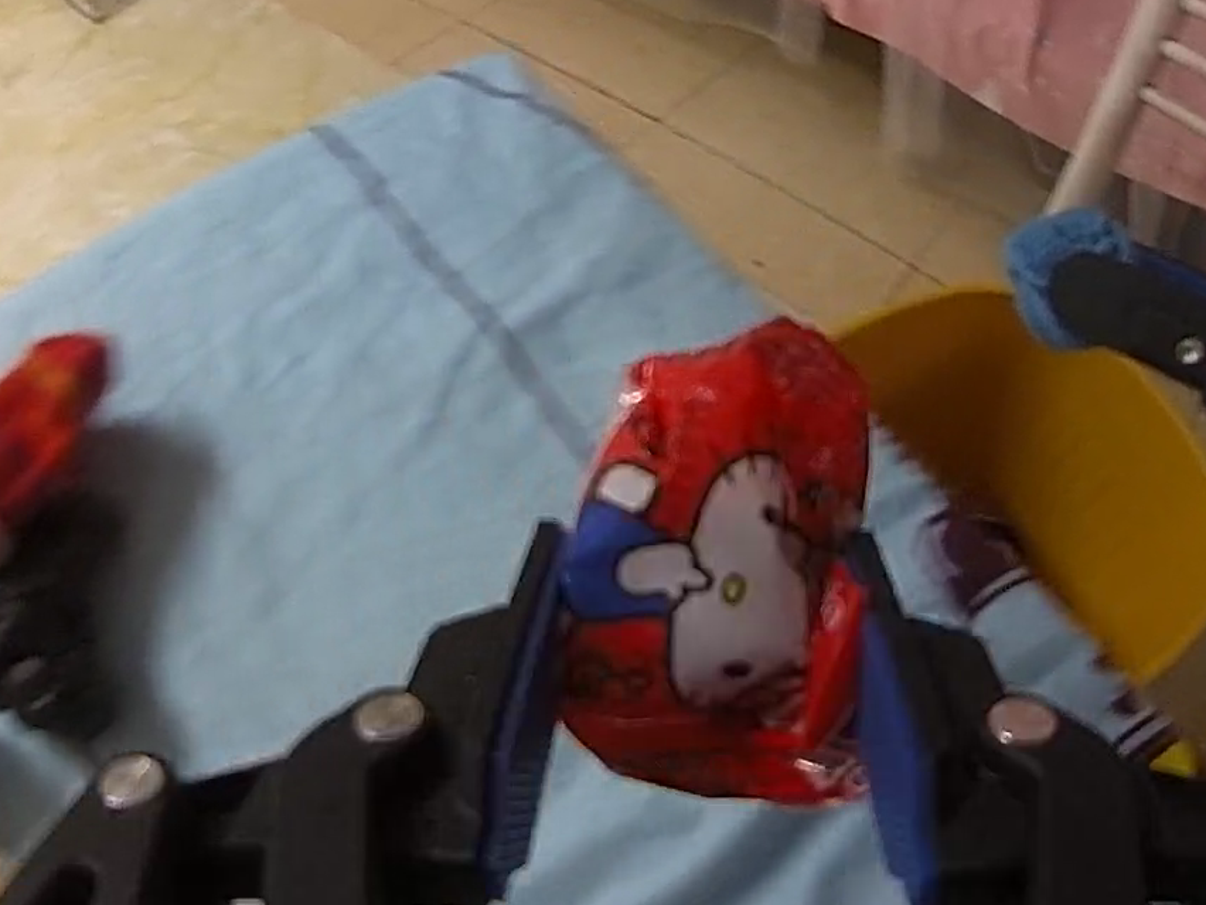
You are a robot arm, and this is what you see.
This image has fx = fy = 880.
**What gripper opening do I need for the cartoon-print plastic wrapper at 708,592? Measure in m.**
0.04 metres

**Is the cartoon-print plastic wrapper at 708,592 farther from the camera than the round yellow plastic bin, or is it the other way around?**
the round yellow plastic bin

